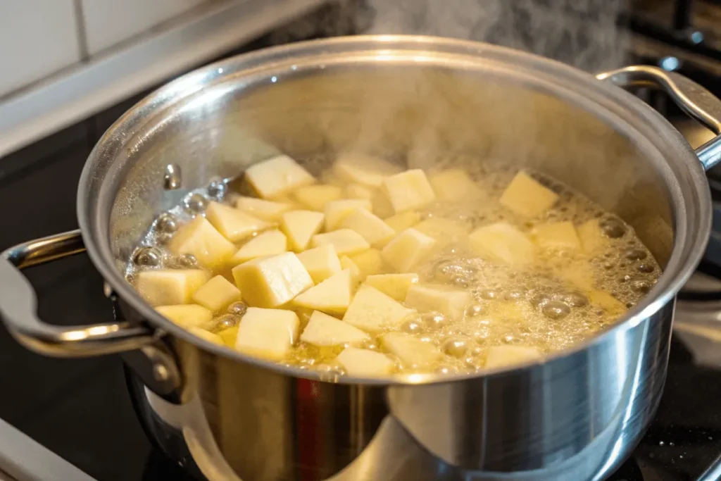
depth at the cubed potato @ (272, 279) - 0.525 m.
